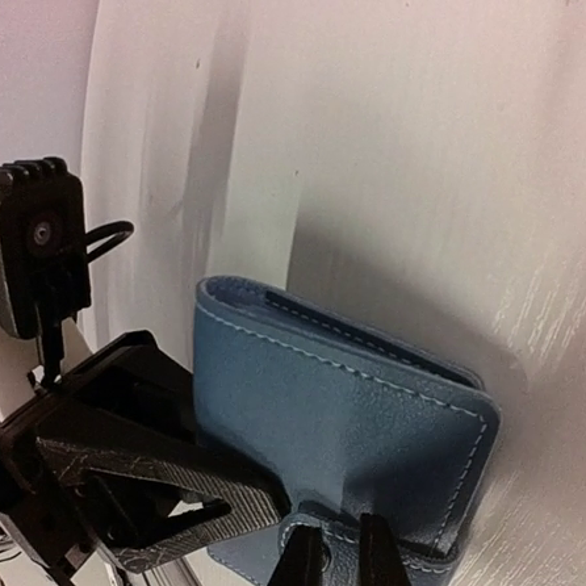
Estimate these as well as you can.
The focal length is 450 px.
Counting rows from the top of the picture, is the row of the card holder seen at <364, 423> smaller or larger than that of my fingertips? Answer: Smaller.
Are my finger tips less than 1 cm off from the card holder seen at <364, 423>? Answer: Nope.
